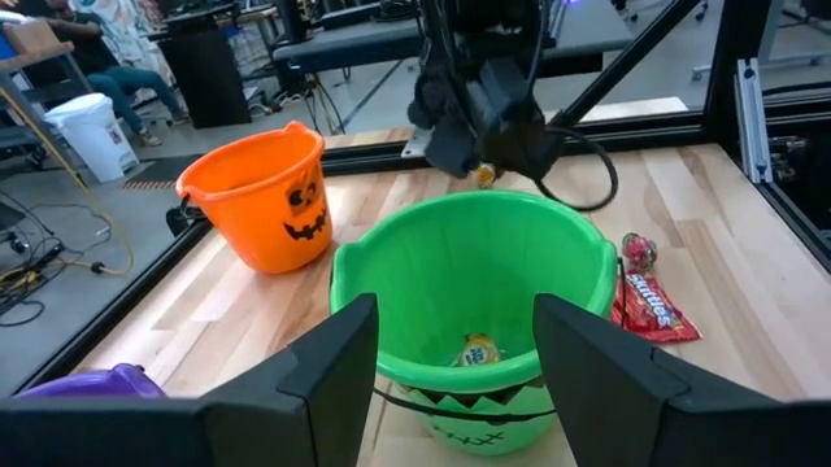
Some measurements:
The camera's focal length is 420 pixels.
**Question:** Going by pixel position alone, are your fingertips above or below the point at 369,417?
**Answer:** above

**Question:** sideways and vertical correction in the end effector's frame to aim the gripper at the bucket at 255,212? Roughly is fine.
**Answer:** left: 18 centimetres and down: 7 centimetres

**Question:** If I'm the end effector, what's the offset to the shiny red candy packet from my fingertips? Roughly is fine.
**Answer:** right: 18 centimetres, down: 12 centimetres and forward: 20 centimetres

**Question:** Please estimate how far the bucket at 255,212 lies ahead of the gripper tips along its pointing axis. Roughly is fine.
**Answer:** 32 centimetres

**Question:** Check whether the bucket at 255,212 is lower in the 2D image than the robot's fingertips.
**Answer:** no

